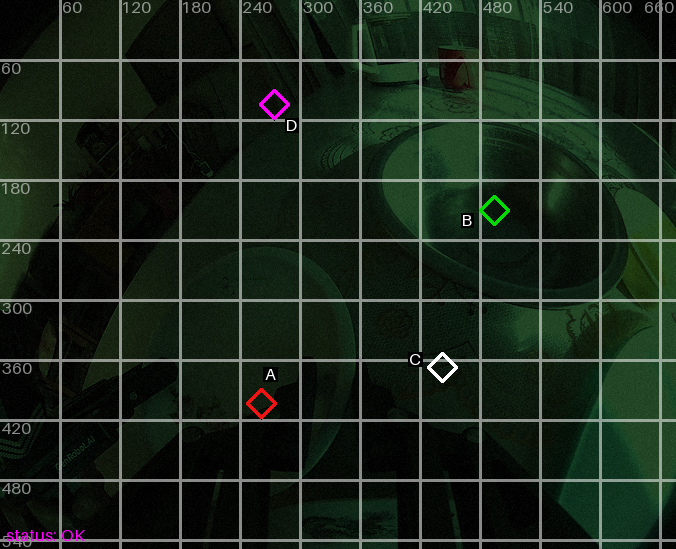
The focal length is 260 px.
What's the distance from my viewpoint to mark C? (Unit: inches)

5.1 in

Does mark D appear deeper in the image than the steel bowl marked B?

yes

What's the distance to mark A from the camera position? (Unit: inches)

5.3 in

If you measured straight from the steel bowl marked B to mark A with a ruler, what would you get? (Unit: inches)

8.4 in

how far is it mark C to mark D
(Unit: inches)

56.1 in

